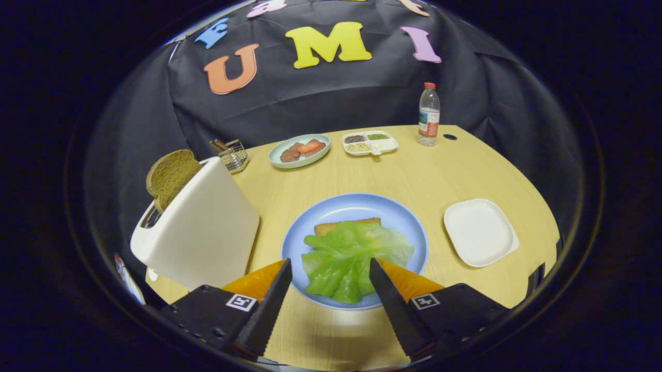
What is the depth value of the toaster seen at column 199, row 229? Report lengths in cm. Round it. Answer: 14 cm
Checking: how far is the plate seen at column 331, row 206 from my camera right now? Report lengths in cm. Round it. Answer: 30 cm
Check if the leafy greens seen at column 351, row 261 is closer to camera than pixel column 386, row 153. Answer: Yes
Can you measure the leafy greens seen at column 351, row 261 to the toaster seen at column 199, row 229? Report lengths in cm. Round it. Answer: 19 cm
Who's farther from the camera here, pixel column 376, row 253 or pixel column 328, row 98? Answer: Pixel column 328, row 98
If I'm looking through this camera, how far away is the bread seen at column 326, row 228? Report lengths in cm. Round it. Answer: 25 cm
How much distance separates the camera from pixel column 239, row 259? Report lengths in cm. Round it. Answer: 20 cm
